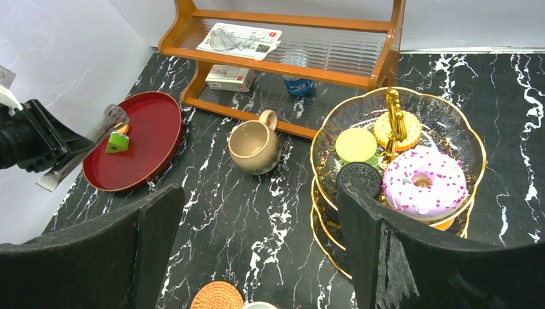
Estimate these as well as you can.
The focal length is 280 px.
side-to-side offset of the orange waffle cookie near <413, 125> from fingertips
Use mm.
From here, 158 millimetres to the right.
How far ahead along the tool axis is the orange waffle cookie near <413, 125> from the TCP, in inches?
Still 5.1 inches.
